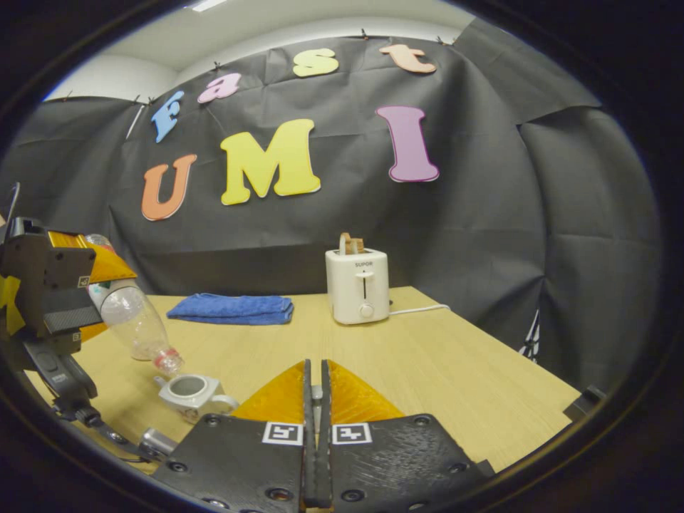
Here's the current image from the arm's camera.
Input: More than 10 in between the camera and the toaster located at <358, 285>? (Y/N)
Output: Y
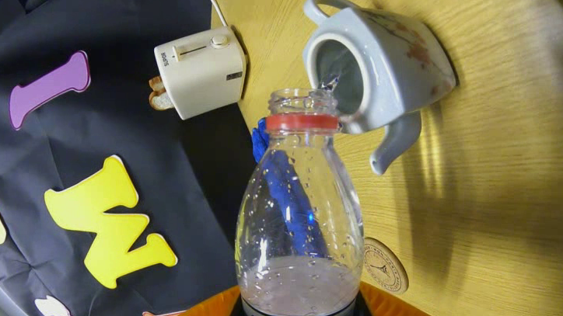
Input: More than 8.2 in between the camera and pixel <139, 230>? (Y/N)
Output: Y
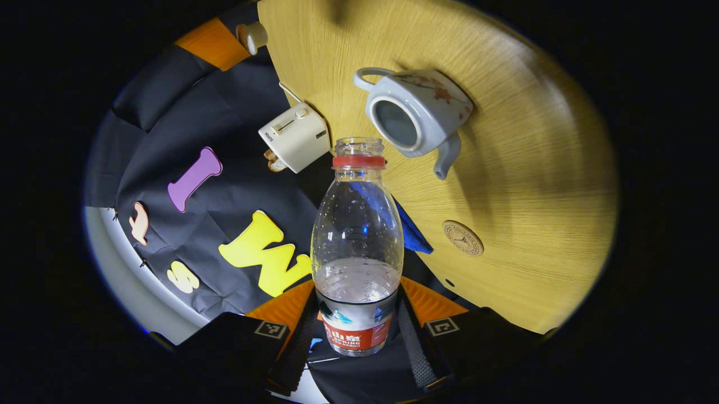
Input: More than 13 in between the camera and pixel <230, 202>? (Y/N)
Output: Y
